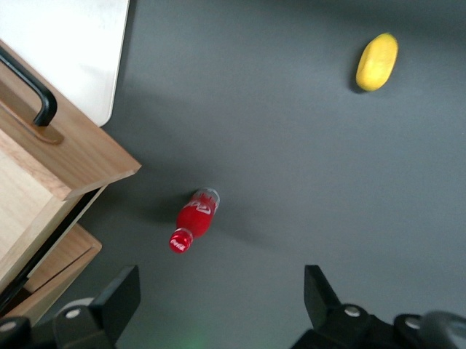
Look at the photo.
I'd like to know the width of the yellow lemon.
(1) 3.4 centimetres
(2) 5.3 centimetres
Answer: 2
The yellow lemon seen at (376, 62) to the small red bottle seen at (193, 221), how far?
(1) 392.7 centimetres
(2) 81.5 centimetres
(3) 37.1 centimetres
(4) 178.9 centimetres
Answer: 3
